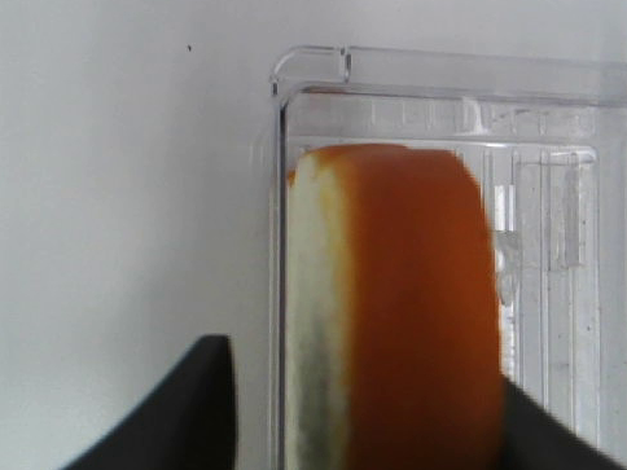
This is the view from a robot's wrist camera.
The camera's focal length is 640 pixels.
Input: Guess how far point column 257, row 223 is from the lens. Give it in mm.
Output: 211 millimeters
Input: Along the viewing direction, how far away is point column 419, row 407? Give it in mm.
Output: 91 millimeters
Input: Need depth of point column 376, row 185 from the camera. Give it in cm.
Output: 9.8 centimeters
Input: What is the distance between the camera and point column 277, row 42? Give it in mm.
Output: 213 millimeters
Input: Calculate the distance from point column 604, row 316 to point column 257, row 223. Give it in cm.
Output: 13.0 centimeters
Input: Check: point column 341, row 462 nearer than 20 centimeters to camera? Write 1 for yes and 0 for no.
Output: 1
